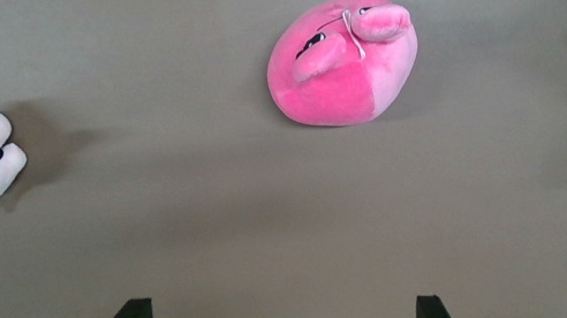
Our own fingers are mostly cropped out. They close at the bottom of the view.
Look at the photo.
Compute the lateral displacement of the pink toy seen at 341,61 from the center of the fingertips.
For the pink toy seen at 341,61: 4.1 cm right.
Looking through the gripper camera, what's the vertical distance between the gripper's aim line and the pink toy seen at 341,61?
Should be 10.6 cm up.
how far do the fingers have to go forward to get to the pink toy seen at 341,61
31.0 cm or so.
